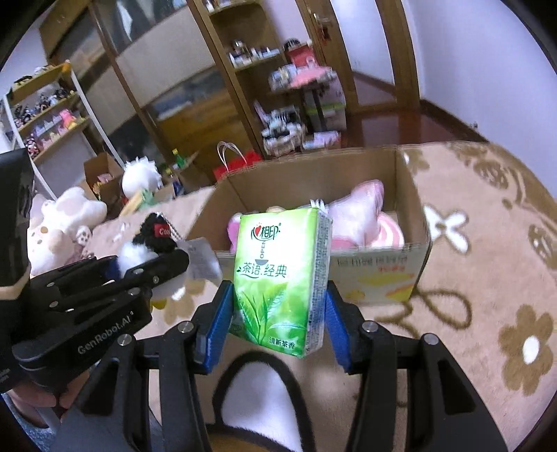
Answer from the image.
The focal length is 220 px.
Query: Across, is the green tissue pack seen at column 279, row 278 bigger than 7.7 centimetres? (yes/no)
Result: no
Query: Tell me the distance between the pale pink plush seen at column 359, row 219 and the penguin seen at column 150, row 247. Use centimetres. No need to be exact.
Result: 19 centimetres
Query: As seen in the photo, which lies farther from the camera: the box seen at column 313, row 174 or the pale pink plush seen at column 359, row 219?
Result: the box
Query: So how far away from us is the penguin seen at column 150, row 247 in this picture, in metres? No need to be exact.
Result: 0.14 metres
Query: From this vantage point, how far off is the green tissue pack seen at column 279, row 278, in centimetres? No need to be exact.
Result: 10 centimetres
